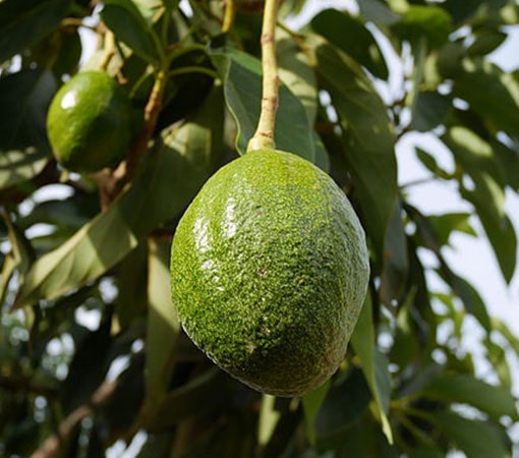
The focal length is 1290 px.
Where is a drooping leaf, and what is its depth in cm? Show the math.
Location: (133, 207)
Edges: (15, 304), (221, 123)
Size in the image = √((221 - 15)² + (304 - 123)²) = 274 px
Real size ≈ 16.8 cm
Distance = focal length × real size / size in the image = 1290 × 16.8 / 274 = 79.1 cm
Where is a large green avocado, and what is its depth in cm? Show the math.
Location: (271, 272)
Edges: (261, 152), (281, 394)
Size in the image = √((281 - 261)² + (394 - 152)²) = 243 px
Real size ≈ 9.9 cm
Distance = focal length × real size / size in the image = 1290 × 9.9 / 243 = 52.6 cm
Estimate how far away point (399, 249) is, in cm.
84.5
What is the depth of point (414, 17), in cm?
94.0
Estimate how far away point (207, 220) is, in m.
0.55
